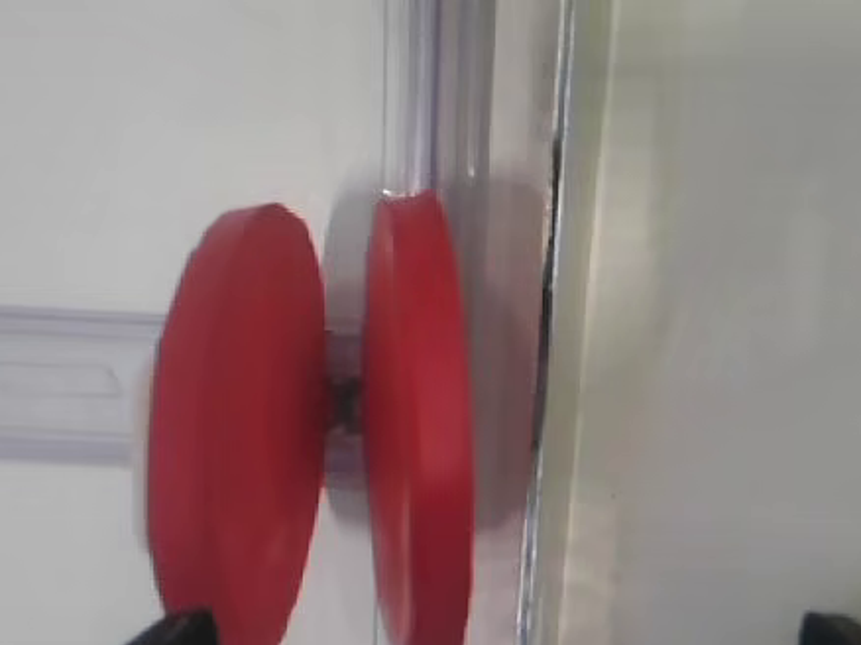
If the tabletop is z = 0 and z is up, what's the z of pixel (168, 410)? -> 84 millimeters.
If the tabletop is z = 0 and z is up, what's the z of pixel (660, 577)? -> 0 millimeters.
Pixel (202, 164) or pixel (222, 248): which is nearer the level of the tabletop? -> Pixel (202, 164).
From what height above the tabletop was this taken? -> 209 millimeters.
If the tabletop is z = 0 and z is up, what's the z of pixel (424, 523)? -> 81 millimeters.
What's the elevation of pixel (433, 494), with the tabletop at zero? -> 82 millimeters.
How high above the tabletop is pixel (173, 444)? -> 85 millimeters.
